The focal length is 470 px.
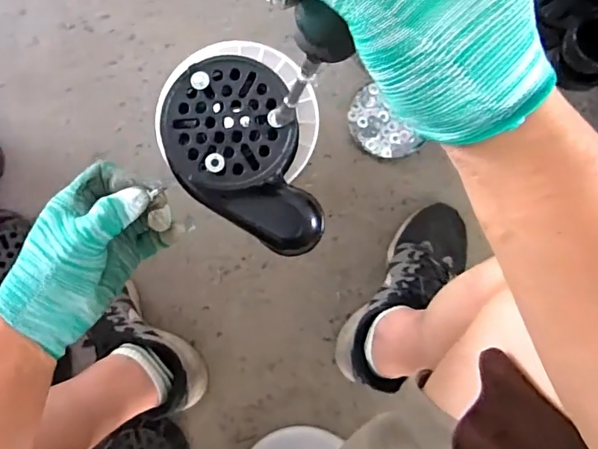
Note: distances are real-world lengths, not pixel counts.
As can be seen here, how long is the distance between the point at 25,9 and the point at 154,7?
8.87 inches

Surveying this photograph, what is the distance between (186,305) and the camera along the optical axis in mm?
759

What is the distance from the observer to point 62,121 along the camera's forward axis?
0.73 metres

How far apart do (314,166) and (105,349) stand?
405 millimetres

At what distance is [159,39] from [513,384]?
702 mm

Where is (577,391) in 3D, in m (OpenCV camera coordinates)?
(0.131, 0.076, 0.256)

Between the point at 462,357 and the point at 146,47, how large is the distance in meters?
0.67

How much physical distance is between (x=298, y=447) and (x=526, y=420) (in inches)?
22.59

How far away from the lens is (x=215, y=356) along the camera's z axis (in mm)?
767

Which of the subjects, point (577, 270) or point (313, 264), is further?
point (313, 264)

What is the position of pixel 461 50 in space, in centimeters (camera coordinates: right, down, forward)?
(5.7, -6.3, 16.7)

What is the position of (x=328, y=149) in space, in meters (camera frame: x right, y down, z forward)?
(0.045, -0.127, 0.763)

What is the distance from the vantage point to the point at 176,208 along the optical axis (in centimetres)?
74.9

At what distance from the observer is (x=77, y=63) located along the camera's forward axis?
736 millimetres

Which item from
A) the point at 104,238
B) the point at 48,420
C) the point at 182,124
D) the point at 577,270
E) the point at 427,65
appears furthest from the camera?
the point at 48,420

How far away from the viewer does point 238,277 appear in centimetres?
76.9

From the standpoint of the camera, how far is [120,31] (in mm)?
744

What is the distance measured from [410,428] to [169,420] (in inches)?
18.47

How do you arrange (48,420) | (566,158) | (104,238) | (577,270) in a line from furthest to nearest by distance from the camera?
(48,420) → (104,238) → (577,270) → (566,158)

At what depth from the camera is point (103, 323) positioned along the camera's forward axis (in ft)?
2.14

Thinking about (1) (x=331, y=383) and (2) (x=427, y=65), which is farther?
(1) (x=331, y=383)

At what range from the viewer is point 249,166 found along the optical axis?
45.6cm
